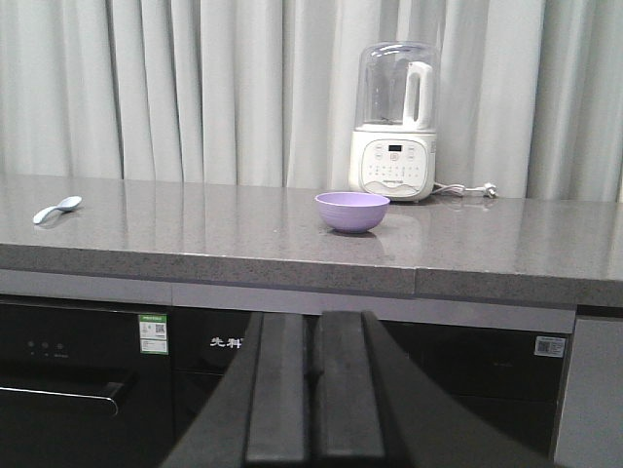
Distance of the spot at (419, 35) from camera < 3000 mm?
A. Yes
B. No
A
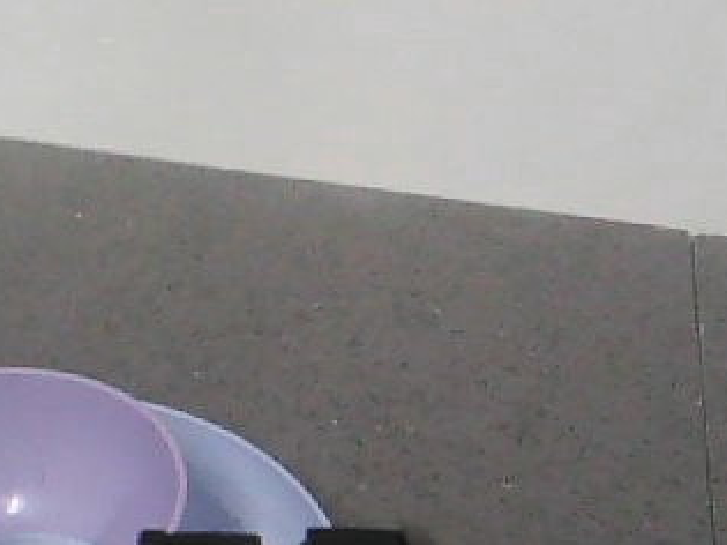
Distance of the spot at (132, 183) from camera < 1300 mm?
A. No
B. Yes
B
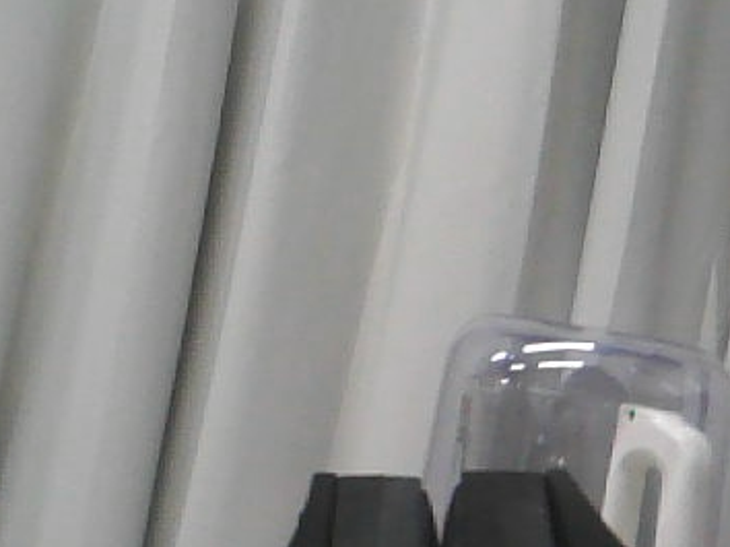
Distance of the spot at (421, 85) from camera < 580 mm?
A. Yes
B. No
B
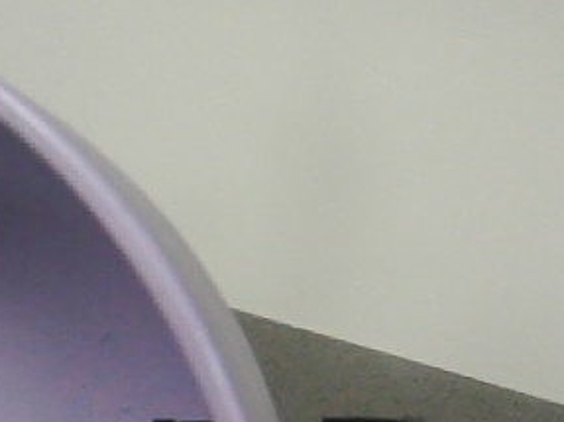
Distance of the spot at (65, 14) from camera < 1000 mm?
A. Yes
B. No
A
